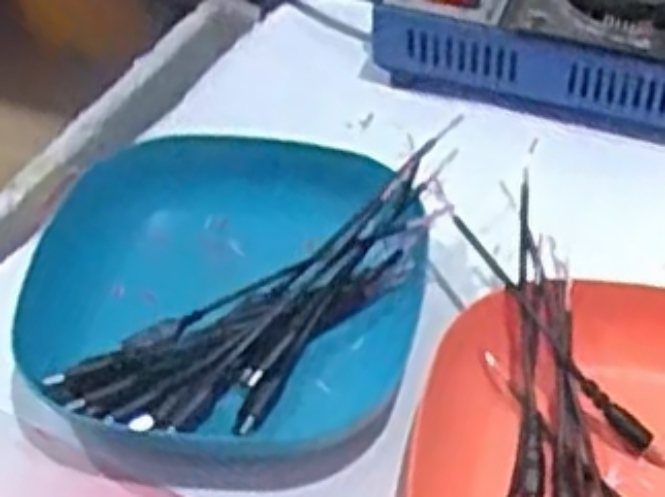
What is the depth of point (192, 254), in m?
0.45
